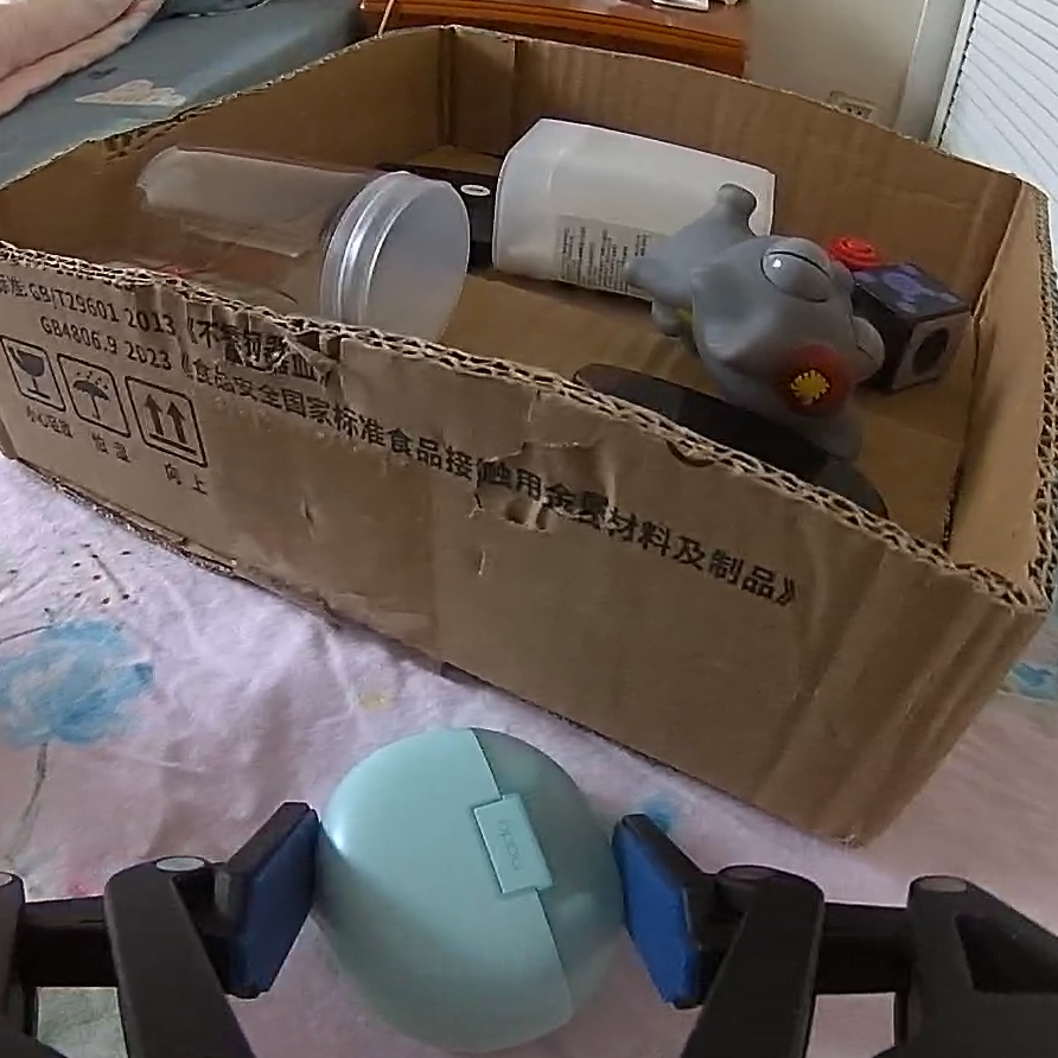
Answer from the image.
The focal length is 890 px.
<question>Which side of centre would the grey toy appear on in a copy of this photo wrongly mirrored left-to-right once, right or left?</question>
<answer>Left.</answer>
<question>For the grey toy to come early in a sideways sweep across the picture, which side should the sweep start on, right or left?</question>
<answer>Right.</answer>
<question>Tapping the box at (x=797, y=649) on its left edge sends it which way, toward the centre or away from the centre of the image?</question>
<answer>Away from the centre.</answer>
